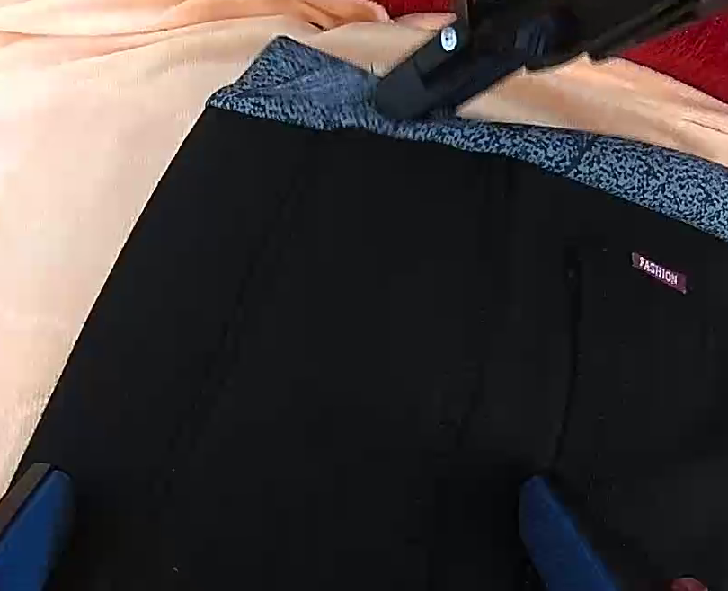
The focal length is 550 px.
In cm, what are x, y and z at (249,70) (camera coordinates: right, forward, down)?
(-3.8, 17.9, -7.9)

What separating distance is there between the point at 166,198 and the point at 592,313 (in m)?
0.12

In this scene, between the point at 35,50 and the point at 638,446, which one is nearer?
the point at 638,446

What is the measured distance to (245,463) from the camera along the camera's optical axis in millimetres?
112

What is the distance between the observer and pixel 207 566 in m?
0.10

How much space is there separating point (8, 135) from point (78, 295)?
94 mm

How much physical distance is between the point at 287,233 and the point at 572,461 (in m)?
0.09

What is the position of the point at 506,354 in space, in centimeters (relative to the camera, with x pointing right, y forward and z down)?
(3.5, 13.1, 1.4)

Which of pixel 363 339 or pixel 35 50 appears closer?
pixel 363 339

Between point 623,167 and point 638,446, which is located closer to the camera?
point 638,446

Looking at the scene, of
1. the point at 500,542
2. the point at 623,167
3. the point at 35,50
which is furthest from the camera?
the point at 35,50

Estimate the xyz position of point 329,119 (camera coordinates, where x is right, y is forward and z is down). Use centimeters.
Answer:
(-1.0, 16.7, -5.5)

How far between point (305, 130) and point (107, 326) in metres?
0.08

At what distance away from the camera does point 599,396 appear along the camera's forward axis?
0.13 metres

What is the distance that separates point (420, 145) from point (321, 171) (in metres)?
0.03

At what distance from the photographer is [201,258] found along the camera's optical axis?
0.14 m

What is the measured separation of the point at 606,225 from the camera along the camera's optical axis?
0.505 feet

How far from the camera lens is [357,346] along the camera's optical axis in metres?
0.13

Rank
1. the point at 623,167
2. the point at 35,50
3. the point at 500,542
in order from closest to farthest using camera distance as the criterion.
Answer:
the point at 500,542 → the point at 623,167 → the point at 35,50

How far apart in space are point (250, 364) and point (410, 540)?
0.05 metres

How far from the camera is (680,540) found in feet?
0.36

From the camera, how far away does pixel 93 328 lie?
0.13 meters

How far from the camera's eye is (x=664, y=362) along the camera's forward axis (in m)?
0.13
